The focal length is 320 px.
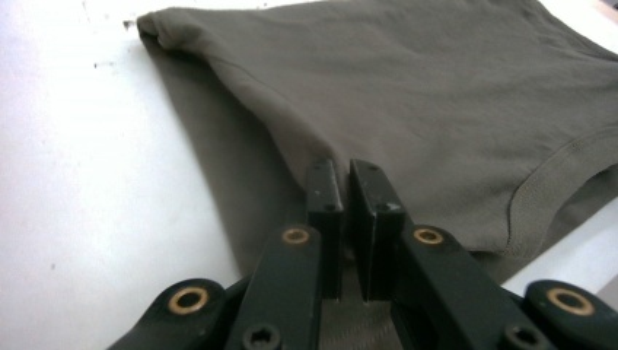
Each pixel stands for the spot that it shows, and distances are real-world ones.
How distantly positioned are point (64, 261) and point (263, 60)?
0.138 meters

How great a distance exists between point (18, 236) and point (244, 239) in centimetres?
8.4

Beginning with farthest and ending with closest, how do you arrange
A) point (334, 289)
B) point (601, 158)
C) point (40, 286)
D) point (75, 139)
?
point (601, 158) → point (75, 139) → point (40, 286) → point (334, 289)

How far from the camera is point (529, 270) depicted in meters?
0.147

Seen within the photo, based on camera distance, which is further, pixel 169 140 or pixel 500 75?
pixel 500 75

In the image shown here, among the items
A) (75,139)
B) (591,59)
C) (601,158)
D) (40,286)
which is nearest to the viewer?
(40,286)

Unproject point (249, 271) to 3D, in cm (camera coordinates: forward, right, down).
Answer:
(12.8, -2.4, 3.9)

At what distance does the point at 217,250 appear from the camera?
130 millimetres

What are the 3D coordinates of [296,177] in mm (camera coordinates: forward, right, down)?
(138, -6, 1)

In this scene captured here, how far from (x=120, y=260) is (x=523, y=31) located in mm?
322

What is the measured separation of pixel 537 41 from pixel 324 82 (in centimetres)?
19.4

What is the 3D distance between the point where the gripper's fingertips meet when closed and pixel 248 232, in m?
0.046

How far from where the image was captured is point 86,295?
4.43 inches

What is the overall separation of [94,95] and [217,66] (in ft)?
0.214

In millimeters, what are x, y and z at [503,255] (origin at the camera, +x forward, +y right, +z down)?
(137, 84, 35)

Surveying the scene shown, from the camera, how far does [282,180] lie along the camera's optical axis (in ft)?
0.500

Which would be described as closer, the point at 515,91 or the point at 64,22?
the point at 64,22

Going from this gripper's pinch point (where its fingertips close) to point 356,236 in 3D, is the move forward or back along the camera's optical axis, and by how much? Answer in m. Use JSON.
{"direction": "back", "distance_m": 0.022}

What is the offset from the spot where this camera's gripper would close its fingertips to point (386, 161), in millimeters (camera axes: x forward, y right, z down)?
(49, 30, -15)

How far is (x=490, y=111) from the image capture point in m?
0.198

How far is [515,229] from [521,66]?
15.3cm

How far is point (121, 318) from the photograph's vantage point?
0.111 meters

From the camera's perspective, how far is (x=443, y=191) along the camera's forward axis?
152 mm

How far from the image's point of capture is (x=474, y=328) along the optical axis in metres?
0.050

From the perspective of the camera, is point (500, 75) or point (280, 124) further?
point (500, 75)

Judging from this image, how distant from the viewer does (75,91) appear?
16.2cm

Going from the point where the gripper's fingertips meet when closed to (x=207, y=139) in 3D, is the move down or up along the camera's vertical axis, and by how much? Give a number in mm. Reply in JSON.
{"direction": "up", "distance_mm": 26}
